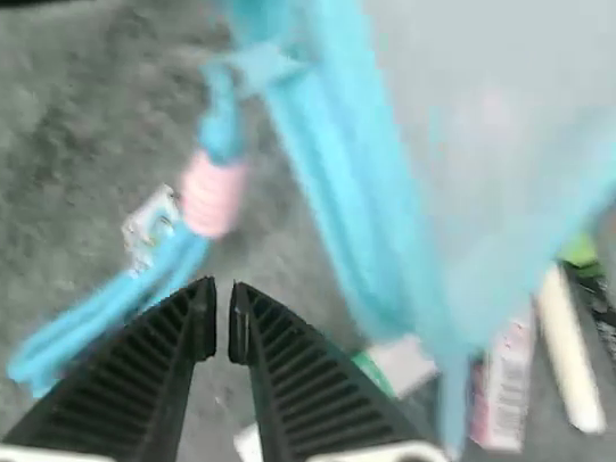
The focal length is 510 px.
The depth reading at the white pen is 0.21 metres.
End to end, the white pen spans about 0.07 metres.
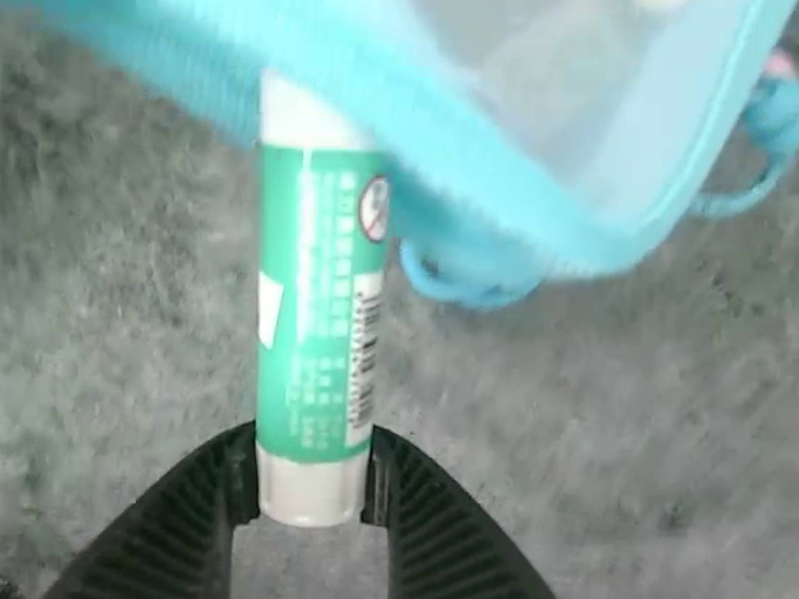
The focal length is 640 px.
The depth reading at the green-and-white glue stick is 0.10 metres.
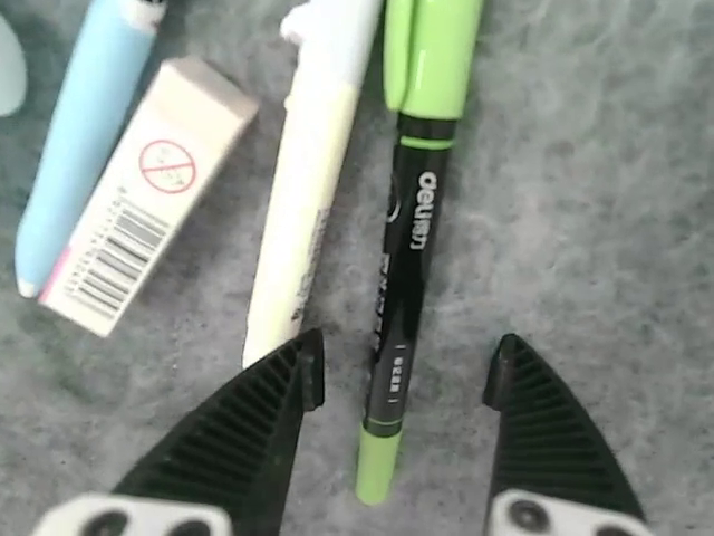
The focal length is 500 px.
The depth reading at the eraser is 0.10 metres.
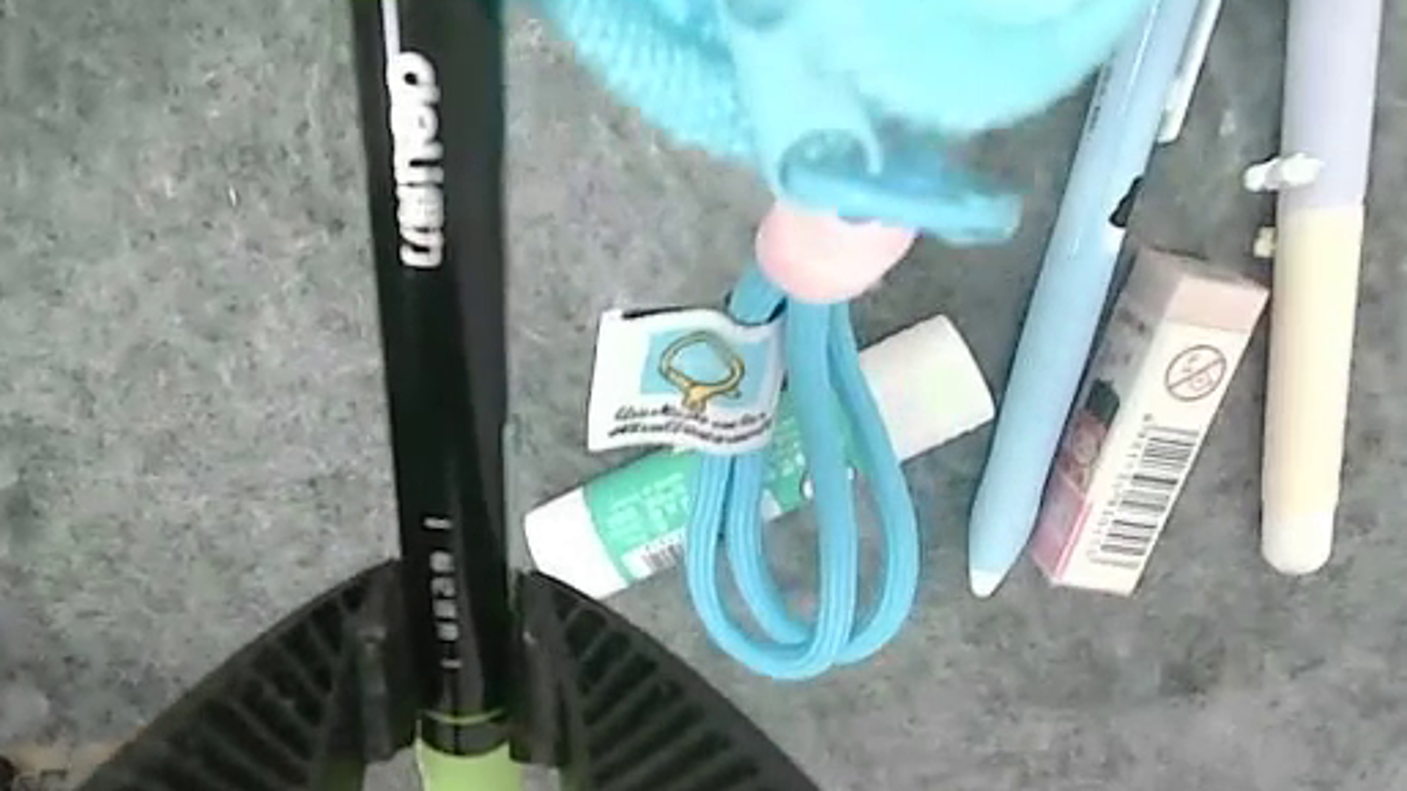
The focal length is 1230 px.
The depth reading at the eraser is 0.21 metres.
